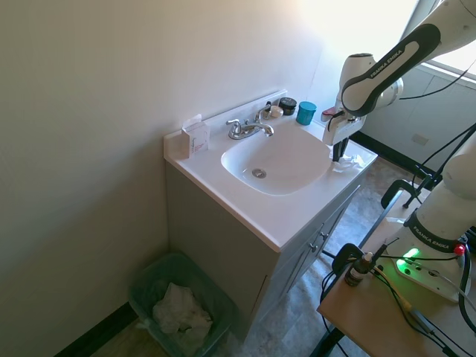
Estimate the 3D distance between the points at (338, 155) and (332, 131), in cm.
13.6
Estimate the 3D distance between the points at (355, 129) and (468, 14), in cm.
43.9
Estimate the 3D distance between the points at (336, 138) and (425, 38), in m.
0.353
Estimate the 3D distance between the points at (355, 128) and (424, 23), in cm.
38.7
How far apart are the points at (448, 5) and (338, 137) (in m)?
0.402
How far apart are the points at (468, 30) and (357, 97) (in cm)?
23.6
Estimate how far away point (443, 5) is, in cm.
58.6
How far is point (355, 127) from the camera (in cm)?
95.9
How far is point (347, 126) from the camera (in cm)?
91.9
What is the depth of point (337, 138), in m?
0.902
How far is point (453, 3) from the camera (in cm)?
56.9
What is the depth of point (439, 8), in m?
0.591
